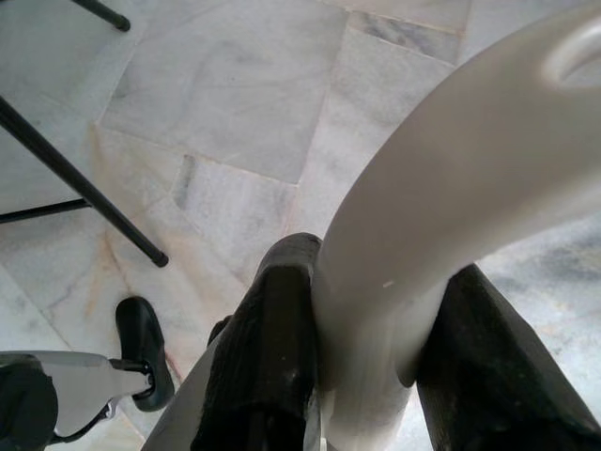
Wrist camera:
From the viewpoint of this photo, pixel 228,219 is 0.654 m away.
From the look of it, pixel 88,341 is 0.656 m from the camera.
Straight-line distance, pixel 248,79 to pixel 172,107: 0.143 m.
Along the camera's viewing axis, pixel 172,107 is 0.671 m out.
Measured point to point, pixel 228,219 and pixel 54,271 are 0.319 m apart.
Pixel 139,216 and pixel 127,19 sit about 0.363 m from each other.
